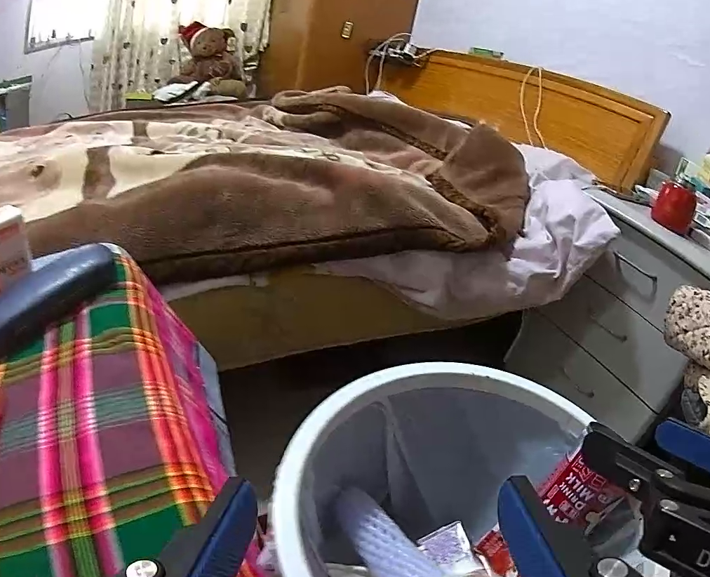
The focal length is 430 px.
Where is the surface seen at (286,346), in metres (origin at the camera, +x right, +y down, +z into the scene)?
(-0.110, 0.091, 0.685)

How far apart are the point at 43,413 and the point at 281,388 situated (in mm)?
711

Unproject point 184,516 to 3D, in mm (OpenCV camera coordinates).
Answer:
(-84, 104, 173)

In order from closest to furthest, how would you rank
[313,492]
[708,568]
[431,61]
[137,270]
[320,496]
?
[708,568] → [313,492] → [320,496] → [137,270] → [431,61]

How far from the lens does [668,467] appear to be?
122mm

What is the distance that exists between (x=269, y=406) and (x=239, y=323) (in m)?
0.292

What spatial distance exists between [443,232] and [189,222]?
380 millimetres

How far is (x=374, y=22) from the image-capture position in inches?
72.31

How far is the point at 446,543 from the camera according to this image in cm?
26.4

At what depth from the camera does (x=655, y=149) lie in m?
0.912

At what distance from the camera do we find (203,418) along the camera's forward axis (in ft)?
1.089

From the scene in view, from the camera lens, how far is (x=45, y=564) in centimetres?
13.2

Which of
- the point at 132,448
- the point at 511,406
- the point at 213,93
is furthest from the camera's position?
the point at 213,93

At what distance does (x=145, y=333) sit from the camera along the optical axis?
0.293 metres

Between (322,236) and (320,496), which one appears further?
(322,236)

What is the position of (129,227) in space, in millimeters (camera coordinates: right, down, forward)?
(-312, -97, 541)

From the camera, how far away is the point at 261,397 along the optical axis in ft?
2.851

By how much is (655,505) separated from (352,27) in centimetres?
217.8

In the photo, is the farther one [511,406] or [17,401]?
[511,406]

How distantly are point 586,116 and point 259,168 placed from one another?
947 mm

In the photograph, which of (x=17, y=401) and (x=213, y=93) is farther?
(x=213, y=93)

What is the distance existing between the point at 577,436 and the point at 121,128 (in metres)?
1.518

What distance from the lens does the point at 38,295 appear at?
0.892ft
